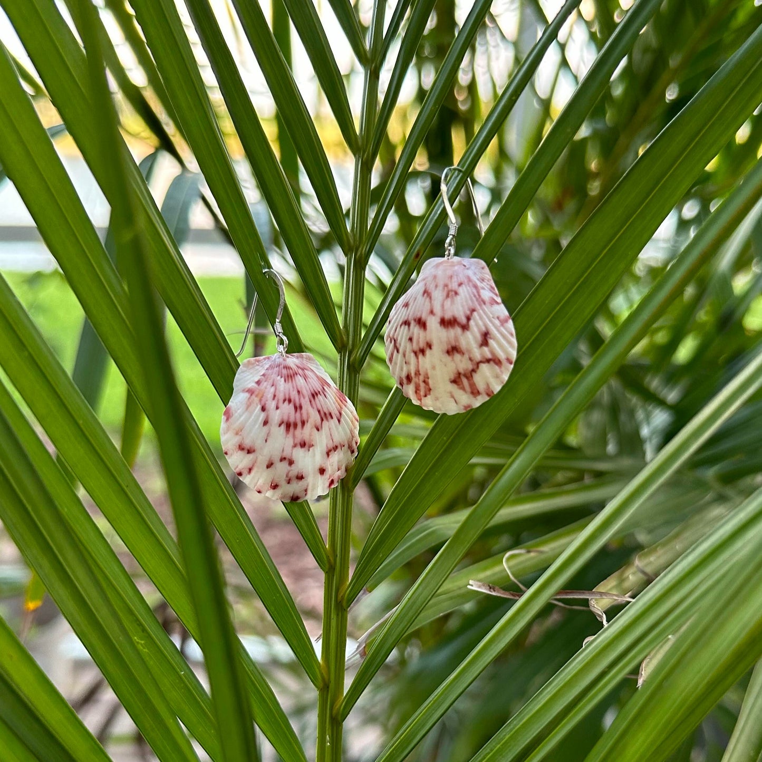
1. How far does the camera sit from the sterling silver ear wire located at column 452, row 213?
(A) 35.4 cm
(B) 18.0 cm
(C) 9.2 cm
B
